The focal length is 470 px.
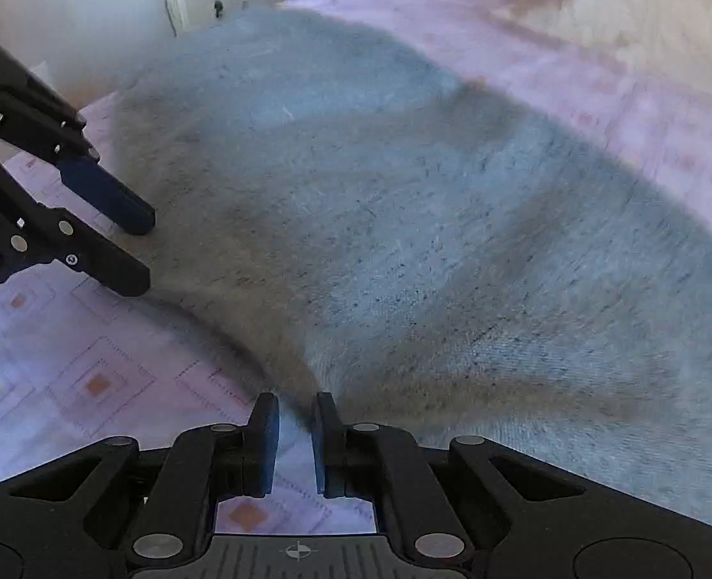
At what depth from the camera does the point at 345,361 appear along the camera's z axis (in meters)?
0.184

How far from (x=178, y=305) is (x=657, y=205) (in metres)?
0.279

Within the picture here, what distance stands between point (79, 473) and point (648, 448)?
0.657 feet

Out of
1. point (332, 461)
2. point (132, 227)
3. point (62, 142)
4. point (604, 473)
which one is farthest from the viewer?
point (132, 227)

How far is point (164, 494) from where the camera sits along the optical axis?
65 mm

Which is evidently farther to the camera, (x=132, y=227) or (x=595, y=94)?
(x=595, y=94)

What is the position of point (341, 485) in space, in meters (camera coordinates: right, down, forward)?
(-0.002, 0.040, 0.093)

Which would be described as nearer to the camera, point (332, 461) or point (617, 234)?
point (332, 461)

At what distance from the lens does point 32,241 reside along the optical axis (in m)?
0.147

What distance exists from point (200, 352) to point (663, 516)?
0.523 feet

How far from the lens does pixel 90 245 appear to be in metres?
0.167

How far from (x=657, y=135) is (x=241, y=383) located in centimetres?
37.2

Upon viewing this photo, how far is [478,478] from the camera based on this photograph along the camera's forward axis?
0.074m

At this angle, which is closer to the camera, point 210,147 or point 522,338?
point 522,338

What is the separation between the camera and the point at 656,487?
156 mm

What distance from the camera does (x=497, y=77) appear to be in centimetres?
38.0

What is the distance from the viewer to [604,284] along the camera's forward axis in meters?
0.215

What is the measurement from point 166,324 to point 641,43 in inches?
21.37

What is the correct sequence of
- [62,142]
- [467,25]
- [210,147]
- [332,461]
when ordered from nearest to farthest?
[332,461]
[62,142]
[210,147]
[467,25]

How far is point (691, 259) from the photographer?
0.749 ft

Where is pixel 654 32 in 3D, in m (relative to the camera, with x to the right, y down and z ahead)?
(0.342, -0.281, 0.400)

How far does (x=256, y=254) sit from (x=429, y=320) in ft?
0.277

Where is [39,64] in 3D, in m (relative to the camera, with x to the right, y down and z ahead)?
(-0.661, -0.493, 0.778)
